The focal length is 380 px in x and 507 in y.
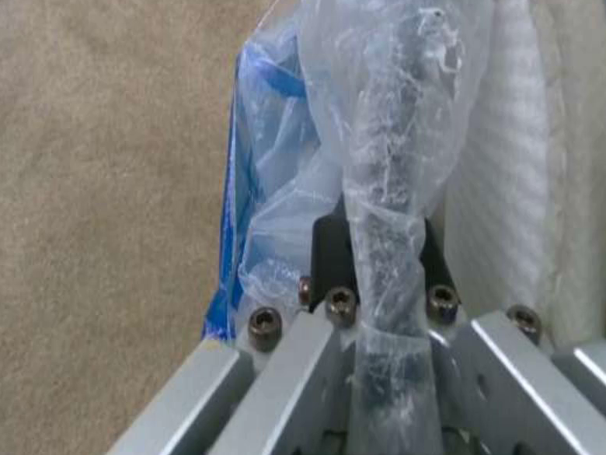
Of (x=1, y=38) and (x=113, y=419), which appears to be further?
(x=1, y=38)

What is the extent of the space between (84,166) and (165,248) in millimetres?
121

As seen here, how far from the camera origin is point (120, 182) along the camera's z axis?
1.405 ft

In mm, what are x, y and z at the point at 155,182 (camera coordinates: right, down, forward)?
(-163, -38, 433)

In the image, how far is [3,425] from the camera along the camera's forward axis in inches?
13.01

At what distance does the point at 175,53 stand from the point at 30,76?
0.540ft

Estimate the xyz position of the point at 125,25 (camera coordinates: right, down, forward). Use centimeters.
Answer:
(-23.6, -20.3, 51.4)

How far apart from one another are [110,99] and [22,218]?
0.137 meters

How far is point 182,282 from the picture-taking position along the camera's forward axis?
1.293 ft

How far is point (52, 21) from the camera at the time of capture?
50.1 centimetres

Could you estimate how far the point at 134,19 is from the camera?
0.520 metres

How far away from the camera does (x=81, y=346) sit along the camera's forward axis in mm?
361

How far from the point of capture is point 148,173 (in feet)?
1.431

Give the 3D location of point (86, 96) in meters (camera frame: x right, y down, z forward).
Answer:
(-0.257, -0.117, 0.465)

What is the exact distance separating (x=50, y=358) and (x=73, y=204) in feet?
0.400

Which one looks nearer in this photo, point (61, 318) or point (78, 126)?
point (61, 318)

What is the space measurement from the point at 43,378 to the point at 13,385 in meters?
0.022

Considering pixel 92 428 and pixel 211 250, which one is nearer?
pixel 92 428

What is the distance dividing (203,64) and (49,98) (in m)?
0.179

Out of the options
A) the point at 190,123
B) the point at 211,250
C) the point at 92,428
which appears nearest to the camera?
the point at 92,428

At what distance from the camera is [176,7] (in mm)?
539

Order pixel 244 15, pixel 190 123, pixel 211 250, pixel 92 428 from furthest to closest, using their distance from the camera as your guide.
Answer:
1. pixel 244 15
2. pixel 190 123
3. pixel 211 250
4. pixel 92 428

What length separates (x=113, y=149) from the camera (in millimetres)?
442
